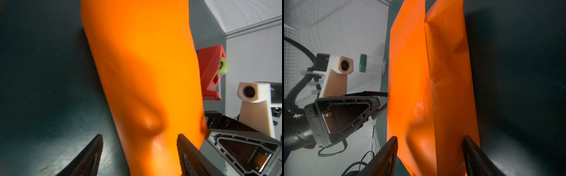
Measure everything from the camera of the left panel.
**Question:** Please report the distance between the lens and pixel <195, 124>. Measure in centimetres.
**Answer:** 14.7 centimetres

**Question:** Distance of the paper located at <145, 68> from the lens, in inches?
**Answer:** 3.6 inches

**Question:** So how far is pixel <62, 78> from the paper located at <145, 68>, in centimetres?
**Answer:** 9.8 centimetres

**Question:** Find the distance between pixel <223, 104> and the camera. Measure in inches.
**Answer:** 21.2 inches

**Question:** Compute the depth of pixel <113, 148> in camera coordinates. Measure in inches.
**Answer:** 6.0 inches

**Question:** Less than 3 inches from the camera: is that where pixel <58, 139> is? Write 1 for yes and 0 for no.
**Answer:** 0

